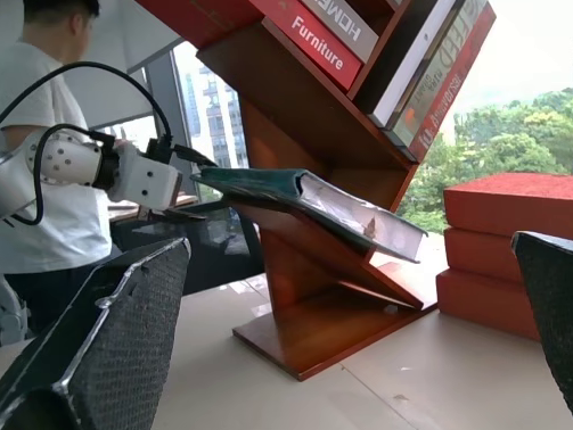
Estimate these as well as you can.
- point [153, 246] depth value: 9.3 centimetres
- point [246, 328] depth value: 57.1 centimetres
- point [26, 54] depth value: 107.2 centimetres
- point [332, 289] depth value: 63.3 centimetres
- point [546, 242] depth value: 8.2 centimetres
- point [569, 306] depth value: 7.6 centimetres
- depth at point [422, 410]: 36.4 centimetres
- distance point [569, 306] to point [153, 246]: 7.9 centimetres
